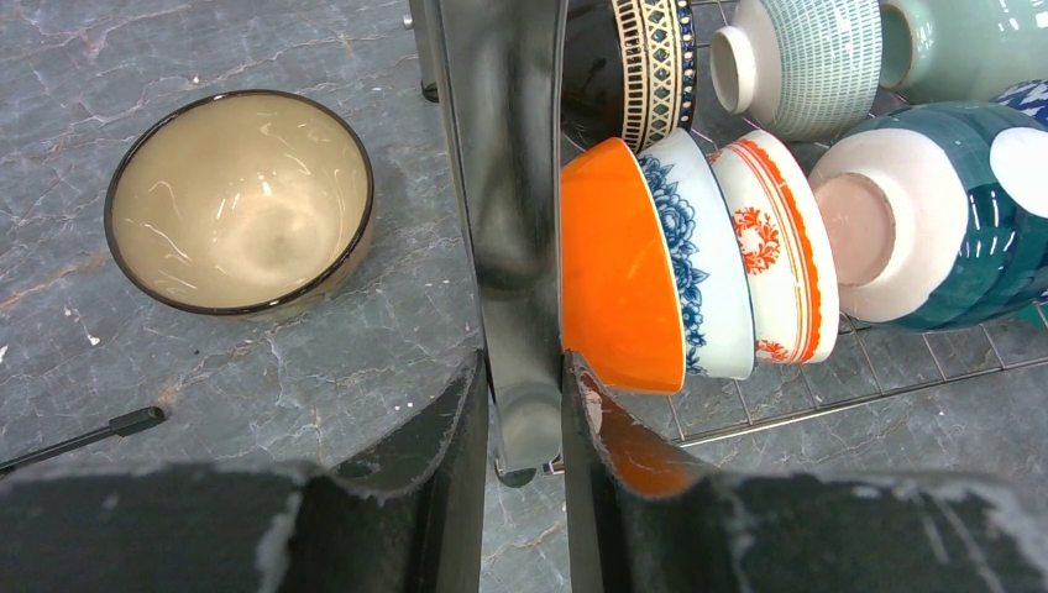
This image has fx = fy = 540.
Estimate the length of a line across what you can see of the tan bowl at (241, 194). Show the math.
Actual span ≈ 13.3 cm
Edge pixels: (108, 190), (374, 214)
Span in pixels = √((374 − 108)² + (214 − 190)²) = 267 px
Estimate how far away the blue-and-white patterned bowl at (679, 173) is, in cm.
22.5
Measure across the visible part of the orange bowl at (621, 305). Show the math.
Actual span ≈ 10.0 cm
Edge pixels: (620, 140), (623, 388)
Span in pixels = √((623 − 620)² + (388 − 140)²) = 248 px
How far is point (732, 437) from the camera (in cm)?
31.3
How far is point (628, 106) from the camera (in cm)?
24.8
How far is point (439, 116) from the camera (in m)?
0.371
